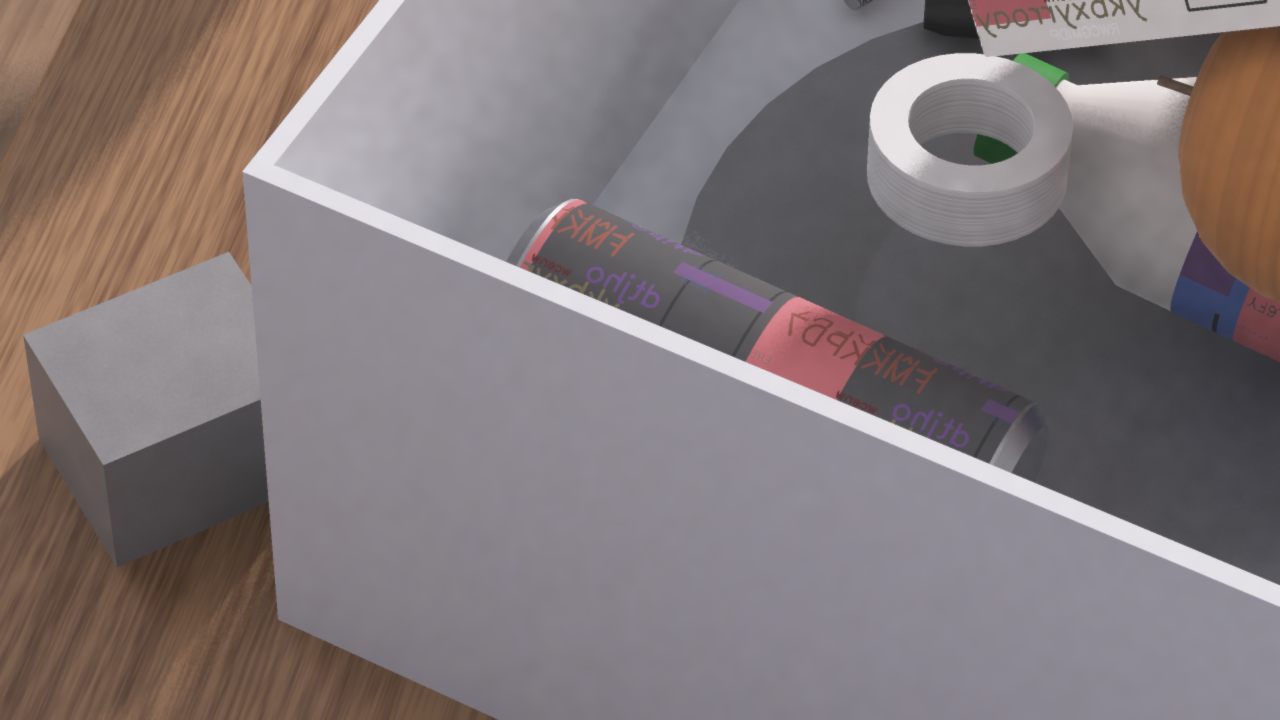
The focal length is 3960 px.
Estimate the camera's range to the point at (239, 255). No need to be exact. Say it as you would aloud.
one hundred eight centimetres
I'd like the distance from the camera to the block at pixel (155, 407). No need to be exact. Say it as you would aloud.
one hundred centimetres
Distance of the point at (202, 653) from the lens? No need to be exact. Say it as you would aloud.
one hundred centimetres
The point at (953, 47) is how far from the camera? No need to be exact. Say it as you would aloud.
one hundred twelve centimetres
